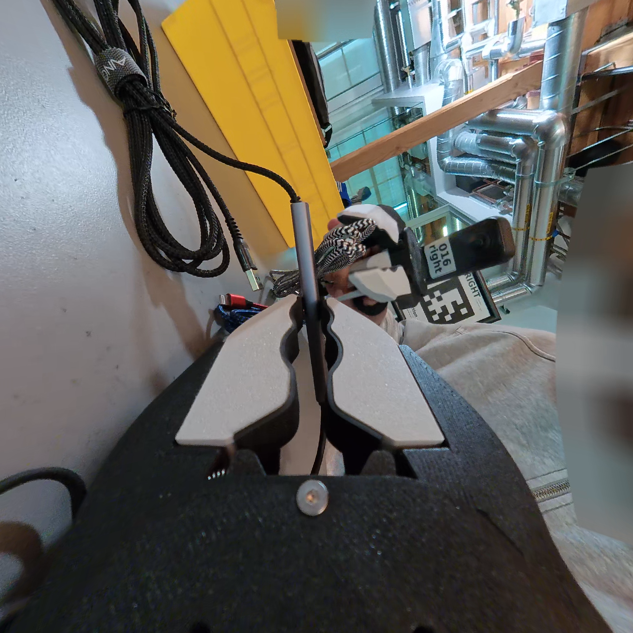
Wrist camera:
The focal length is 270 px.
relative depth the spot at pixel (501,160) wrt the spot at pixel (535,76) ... 2.2 feet
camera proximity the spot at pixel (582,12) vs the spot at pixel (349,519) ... The spot at pixel (349,519)
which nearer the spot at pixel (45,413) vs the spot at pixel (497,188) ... The spot at pixel (45,413)
